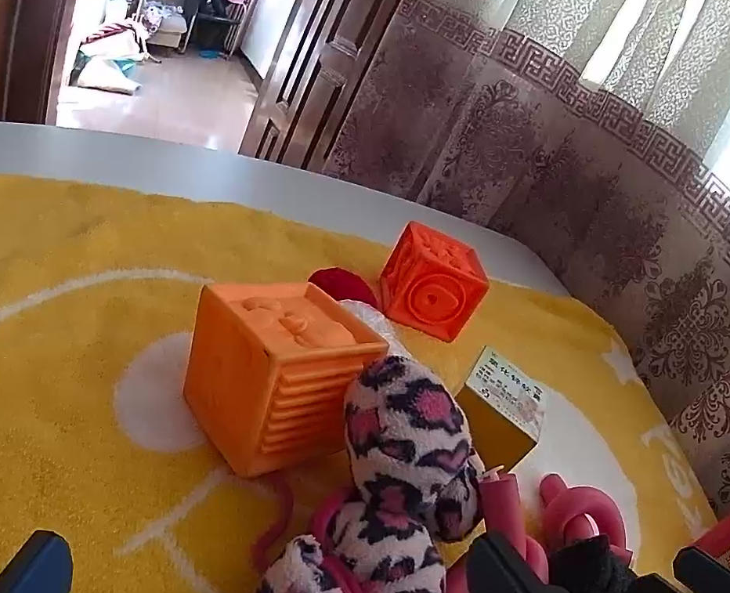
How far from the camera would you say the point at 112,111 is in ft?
7.346

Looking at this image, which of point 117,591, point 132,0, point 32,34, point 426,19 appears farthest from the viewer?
point 132,0

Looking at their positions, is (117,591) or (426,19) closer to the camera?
(117,591)

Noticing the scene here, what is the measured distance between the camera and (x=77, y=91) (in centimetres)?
233.0

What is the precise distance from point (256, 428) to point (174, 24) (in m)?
4.218

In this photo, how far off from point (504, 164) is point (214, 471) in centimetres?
54.3

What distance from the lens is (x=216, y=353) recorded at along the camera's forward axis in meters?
0.170

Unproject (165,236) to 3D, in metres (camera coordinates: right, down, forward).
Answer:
(-0.121, -0.040, 0.280)

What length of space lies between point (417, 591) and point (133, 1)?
162.61 inches

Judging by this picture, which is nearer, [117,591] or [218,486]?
[117,591]

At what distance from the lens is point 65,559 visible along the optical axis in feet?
0.276

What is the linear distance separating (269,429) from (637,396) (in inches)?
16.50

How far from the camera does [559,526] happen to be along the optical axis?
212 millimetres

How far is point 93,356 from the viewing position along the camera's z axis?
0.605ft

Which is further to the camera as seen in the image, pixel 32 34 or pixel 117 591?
pixel 32 34

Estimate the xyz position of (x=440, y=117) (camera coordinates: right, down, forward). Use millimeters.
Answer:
(137, -308, 782)

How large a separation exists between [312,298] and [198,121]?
266.8cm

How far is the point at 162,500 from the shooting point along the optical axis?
0.148 m

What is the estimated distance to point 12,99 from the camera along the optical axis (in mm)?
1154

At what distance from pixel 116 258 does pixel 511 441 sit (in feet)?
0.744

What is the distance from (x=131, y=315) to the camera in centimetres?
21.5

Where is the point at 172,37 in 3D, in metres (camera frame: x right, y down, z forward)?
(-1.429, -2.241, 3.390)

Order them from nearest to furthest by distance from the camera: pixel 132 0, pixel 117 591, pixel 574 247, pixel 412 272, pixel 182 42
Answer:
pixel 117 591 < pixel 412 272 < pixel 574 247 < pixel 132 0 < pixel 182 42
